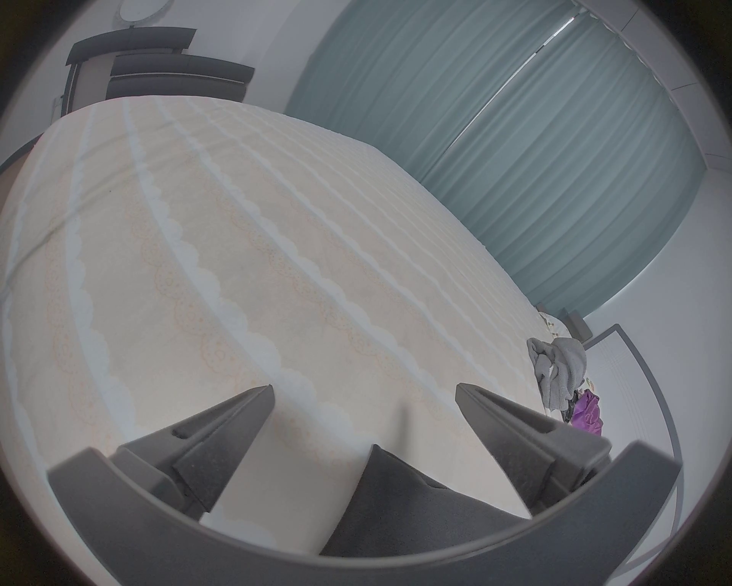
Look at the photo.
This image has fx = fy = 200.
How far off is pixel [382, 179] from pixel [277, 383], in metres?
0.573
whether pixel [277, 383] is farther from the viewer than pixel [309, 296]
no
What's the distance from my viewpoint to pixel [536, 210], in metres?
1.013
